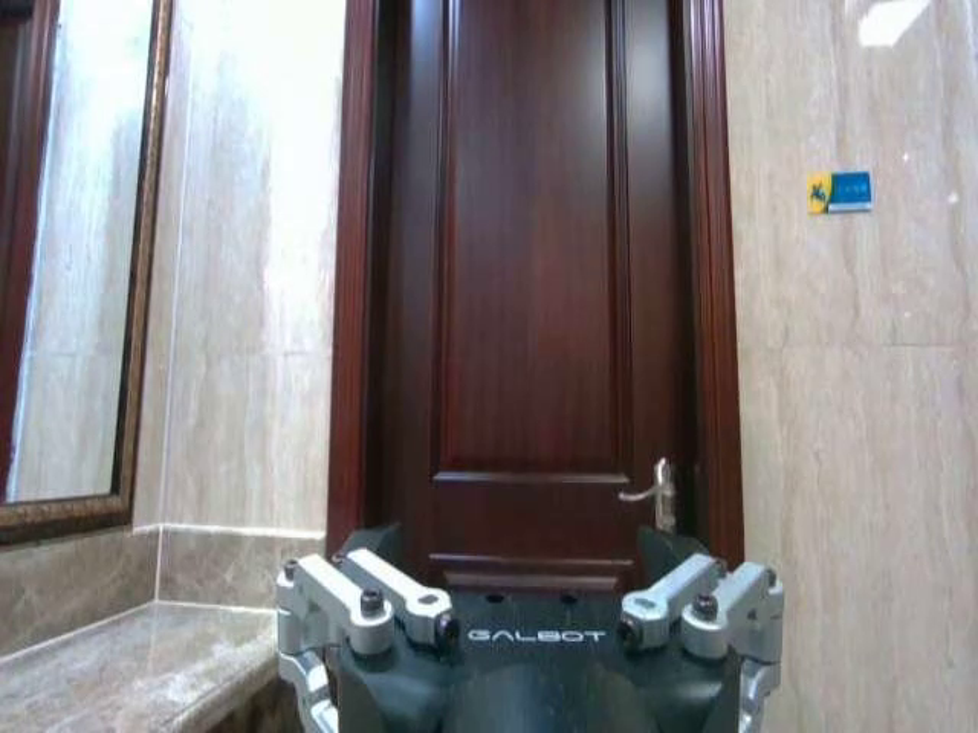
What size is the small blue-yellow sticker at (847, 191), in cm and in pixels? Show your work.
Real size: about 12.2 cm
Opposite edges: (808, 193), (871, 191)
Size in pixels = sqrt((871 - 808)^2 + (193 - 191)^2) = 63 px
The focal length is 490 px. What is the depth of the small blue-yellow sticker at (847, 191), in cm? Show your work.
Distance = focal length * real size / size in pixels = 490 * 12.2 / 63 = 94.9 cm
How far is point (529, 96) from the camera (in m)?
1.187
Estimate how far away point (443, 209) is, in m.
1.177
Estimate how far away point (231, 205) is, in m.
1.143
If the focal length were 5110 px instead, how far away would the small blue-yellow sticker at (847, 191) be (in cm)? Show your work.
Distance = focal length * real size / size in pixels = 5110 * 12.2 / 63 = 989.6 cm
